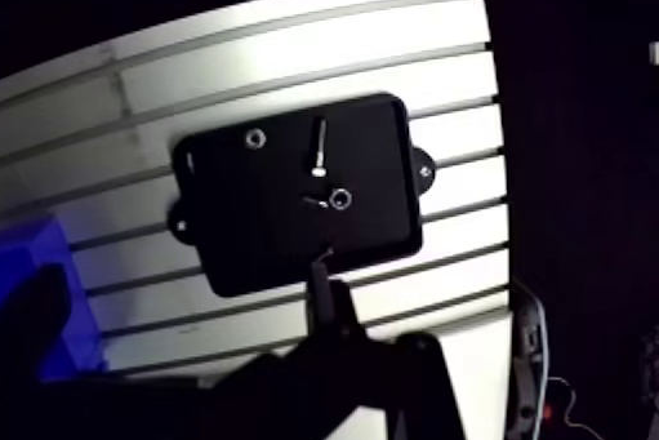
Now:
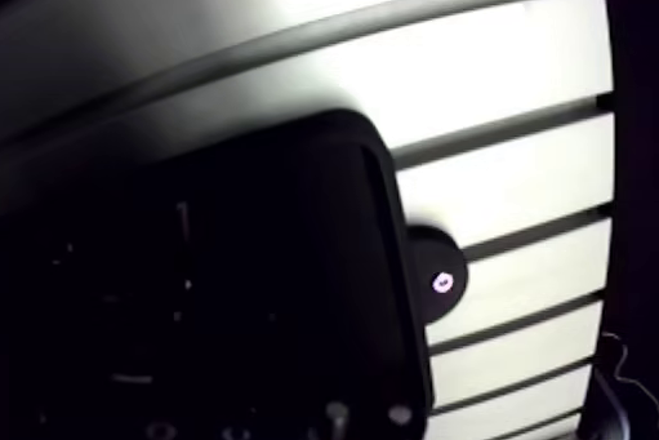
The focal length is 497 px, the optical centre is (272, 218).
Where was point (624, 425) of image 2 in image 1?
[540, 308]
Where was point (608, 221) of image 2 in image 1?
[502, 156]
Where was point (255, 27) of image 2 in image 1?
[358, 57]
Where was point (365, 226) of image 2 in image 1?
[393, 141]
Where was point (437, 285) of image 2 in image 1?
[422, 172]
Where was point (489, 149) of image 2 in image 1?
[443, 115]
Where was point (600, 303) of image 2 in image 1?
[504, 206]
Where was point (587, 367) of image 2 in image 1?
[504, 251]
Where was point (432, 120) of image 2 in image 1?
[420, 100]
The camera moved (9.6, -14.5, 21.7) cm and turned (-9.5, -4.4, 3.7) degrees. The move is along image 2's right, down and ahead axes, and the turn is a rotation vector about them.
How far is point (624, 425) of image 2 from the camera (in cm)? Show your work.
In image 1: (540, 308)
Lens distortion: too large to triangulate
Estimated depth ≈ 25.3 cm
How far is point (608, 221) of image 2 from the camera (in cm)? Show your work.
In image 1: (502, 156)
Lens distortion: too large to triangulate
Estimated depth ≈ 18.2 cm
